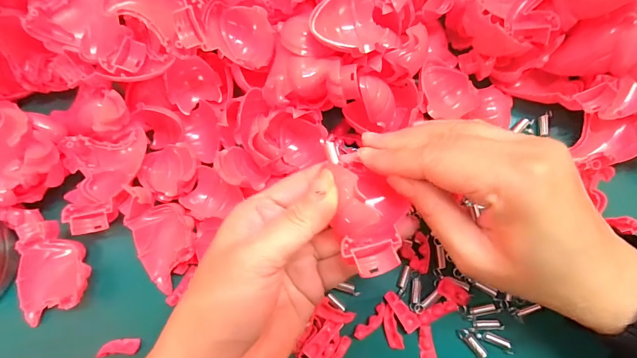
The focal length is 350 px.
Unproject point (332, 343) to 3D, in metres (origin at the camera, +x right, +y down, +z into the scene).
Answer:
(0.010, 0.115, 0.243)

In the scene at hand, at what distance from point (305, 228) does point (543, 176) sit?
10.7 cm

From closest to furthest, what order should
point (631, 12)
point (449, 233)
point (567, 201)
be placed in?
point (567, 201) → point (449, 233) → point (631, 12)

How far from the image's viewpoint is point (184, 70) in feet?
0.849

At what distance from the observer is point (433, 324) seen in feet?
0.809

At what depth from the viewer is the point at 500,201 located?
6.00 inches

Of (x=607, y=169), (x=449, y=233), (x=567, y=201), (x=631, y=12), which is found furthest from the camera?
(x=607, y=169)

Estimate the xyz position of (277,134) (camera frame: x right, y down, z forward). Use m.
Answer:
(-0.031, -0.033, 0.264)

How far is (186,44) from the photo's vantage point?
23.4cm

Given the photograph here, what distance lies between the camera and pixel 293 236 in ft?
0.554

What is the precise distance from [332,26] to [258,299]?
173mm

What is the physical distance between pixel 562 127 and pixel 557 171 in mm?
168

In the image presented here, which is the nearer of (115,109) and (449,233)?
(449,233)

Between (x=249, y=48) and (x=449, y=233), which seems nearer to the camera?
(x=449, y=233)

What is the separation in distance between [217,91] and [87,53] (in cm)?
8.9

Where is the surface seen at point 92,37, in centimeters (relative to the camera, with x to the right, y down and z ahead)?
(-15.8, -9.9, 25.1)

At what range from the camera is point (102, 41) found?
25.3cm

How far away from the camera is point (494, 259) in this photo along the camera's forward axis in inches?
6.52

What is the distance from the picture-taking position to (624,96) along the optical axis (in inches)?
9.59

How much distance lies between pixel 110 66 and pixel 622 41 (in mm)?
337

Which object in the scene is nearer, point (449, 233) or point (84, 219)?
point (449, 233)

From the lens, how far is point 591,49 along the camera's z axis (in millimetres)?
236
